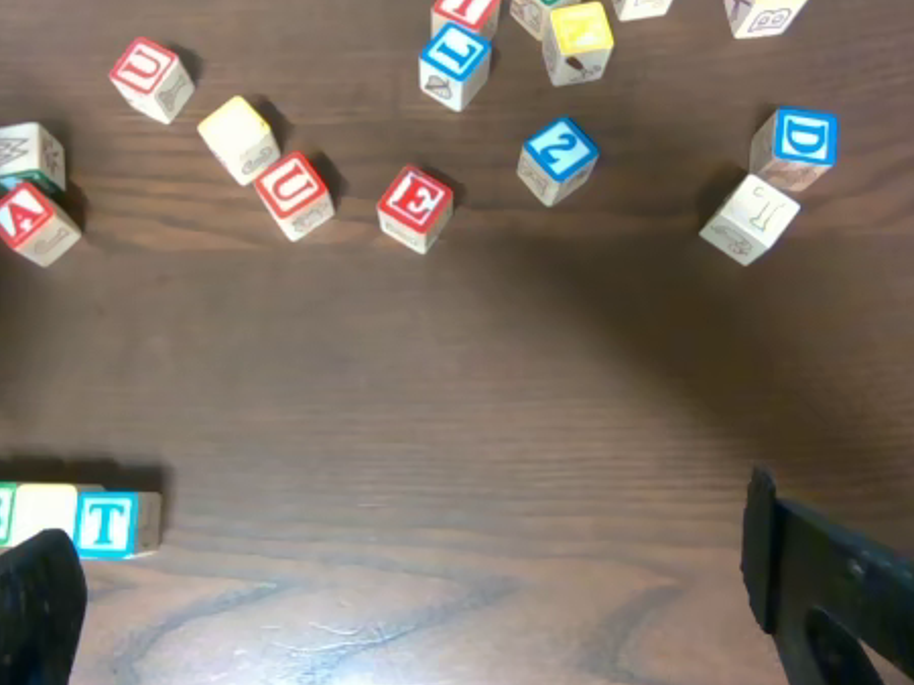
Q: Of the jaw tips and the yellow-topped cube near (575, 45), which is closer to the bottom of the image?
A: The jaw tips
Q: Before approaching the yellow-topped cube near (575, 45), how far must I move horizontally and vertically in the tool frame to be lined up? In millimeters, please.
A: Right 95 millimetres; up 66 millimetres
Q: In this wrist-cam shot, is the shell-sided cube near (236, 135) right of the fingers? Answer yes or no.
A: No
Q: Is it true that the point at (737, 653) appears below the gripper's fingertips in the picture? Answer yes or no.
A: Yes
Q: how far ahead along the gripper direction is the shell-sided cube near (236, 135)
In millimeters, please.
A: Roughly 298 millimetres
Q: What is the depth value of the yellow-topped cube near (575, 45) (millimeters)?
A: Roughly 362 millimetres
